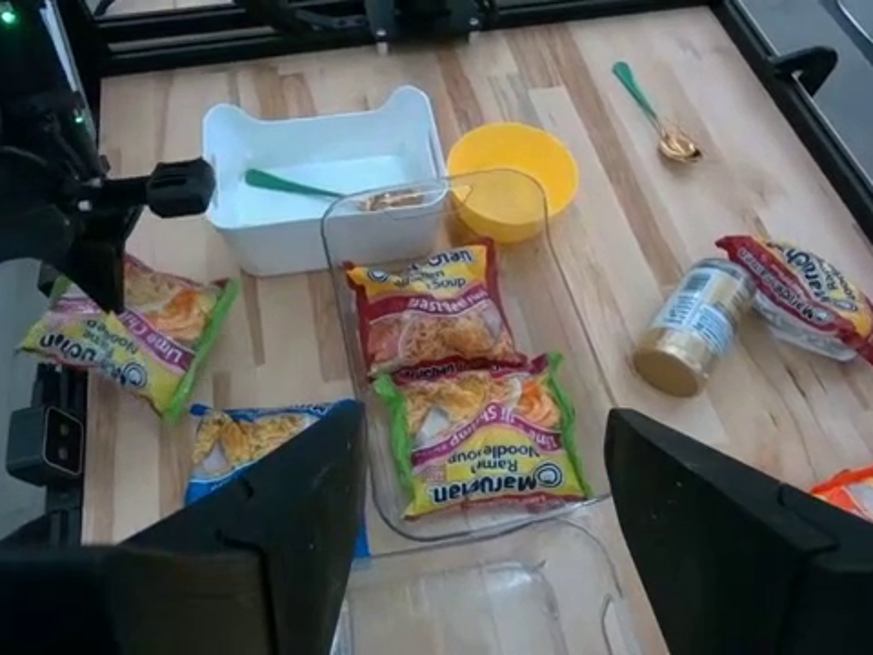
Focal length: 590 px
Operator: Estimate the distance between the fingertips and the packet seen at <821, 315>. Measure in centimetres. Format: JSON
Robot: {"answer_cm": 43.6}
